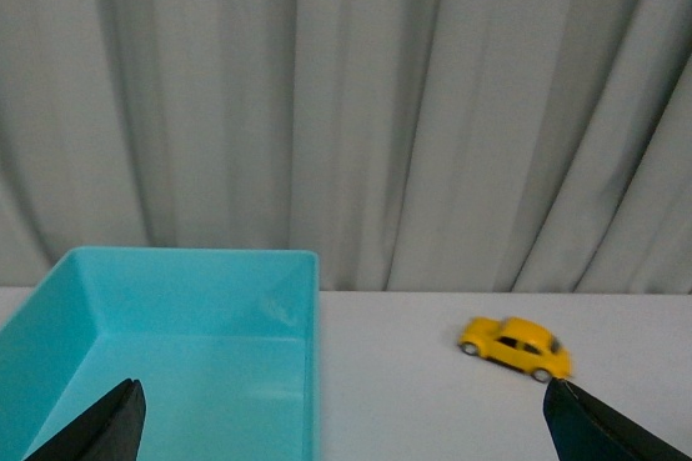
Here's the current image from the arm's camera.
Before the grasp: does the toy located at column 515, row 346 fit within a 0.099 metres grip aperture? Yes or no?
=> yes
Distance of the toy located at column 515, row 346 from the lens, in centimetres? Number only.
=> 48.0
